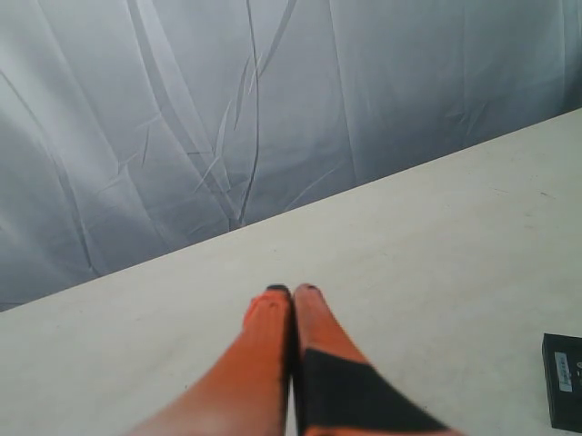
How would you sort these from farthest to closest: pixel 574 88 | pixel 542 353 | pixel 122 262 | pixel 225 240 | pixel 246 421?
pixel 574 88 → pixel 122 262 → pixel 225 240 → pixel 542 353 → pixel 246 421

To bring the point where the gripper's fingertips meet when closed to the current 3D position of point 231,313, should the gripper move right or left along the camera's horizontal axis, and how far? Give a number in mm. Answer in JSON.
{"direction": "left", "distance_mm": 74}

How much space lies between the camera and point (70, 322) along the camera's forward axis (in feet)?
1.958

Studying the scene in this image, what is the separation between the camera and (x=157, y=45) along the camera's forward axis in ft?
2.163

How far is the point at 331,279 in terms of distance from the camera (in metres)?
0.581

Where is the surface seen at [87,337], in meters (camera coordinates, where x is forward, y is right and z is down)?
(0.568, -0.253, 0.175)

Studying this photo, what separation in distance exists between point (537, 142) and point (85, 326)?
774 mm

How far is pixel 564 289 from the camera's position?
19.85 inches

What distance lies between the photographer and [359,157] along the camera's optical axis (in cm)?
88.8

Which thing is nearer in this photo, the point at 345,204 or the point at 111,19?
the point at 111,19

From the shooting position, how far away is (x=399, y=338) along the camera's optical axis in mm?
485

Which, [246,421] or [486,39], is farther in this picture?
[486,39]

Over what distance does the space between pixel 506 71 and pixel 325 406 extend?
3.185 feet

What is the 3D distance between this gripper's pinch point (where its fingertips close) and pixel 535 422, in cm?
37.4

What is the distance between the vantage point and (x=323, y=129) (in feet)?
2.728

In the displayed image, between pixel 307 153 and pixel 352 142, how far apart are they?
0.300 feet

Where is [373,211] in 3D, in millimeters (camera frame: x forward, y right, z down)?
(696, 131, 20)

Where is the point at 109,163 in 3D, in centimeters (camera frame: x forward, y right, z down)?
(73.1, -29.2, -5.5)

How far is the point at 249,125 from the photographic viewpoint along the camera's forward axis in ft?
2.564

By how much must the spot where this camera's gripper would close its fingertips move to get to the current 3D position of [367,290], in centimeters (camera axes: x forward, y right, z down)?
(43.3, 9.5, 8.2)

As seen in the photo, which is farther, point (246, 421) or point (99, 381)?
point (99, 381)

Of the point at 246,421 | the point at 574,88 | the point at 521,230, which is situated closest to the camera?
the point at 246,421

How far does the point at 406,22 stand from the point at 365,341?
0.557m

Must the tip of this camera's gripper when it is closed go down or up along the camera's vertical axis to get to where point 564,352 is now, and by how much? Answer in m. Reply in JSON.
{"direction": "down", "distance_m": 0.109}

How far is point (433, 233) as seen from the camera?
24.58 inches

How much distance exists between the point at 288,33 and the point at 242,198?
310 millimetres

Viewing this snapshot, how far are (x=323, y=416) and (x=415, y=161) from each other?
91.5 cm
